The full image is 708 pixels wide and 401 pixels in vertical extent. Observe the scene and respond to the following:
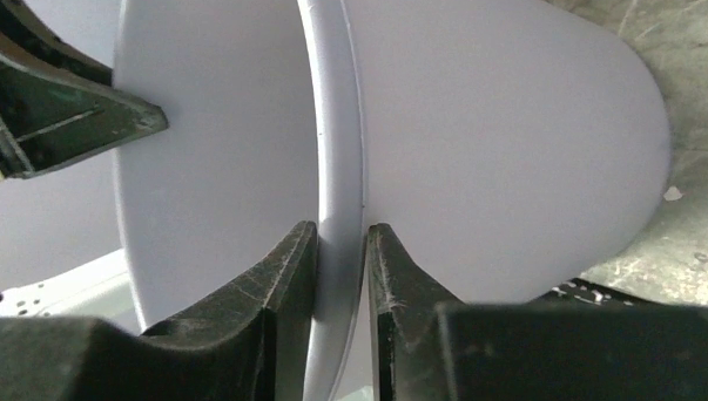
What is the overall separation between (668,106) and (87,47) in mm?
723

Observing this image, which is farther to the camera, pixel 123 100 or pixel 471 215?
pixel 123 100

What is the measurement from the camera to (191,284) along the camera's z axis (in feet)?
0.967

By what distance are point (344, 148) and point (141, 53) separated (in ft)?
0.691

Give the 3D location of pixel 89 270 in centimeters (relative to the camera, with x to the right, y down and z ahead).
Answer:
(-26.8, 7.0, 52.5)

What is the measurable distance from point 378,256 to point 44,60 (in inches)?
11.16

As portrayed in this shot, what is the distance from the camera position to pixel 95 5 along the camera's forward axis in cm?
71.1

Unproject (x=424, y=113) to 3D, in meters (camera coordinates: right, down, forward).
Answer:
(0.022, -0.027, 0.155)

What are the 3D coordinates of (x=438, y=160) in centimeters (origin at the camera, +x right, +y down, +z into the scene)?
(2.7, -1.3, 16.0)

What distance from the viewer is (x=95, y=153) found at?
0.302 meters

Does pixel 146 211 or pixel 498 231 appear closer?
pixel 498 231

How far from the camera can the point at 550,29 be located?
0.746ft

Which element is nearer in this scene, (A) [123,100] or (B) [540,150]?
(B) [540,150]

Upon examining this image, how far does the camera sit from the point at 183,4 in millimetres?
276

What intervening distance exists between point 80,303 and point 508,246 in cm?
45.1

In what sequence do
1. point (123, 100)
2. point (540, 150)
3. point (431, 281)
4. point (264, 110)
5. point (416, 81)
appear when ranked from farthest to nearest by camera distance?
point (264, 110), point (123, 100), point (540, 150), point (416, 81), point (431, 281)

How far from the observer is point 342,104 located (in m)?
0.132

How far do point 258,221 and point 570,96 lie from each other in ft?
0.631

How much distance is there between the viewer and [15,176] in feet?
0.970

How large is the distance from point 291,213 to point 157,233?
80 mm

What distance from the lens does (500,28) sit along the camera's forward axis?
0.193m

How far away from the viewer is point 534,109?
197 millimetres

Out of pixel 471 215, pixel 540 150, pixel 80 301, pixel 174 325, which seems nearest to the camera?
pixel 174 325
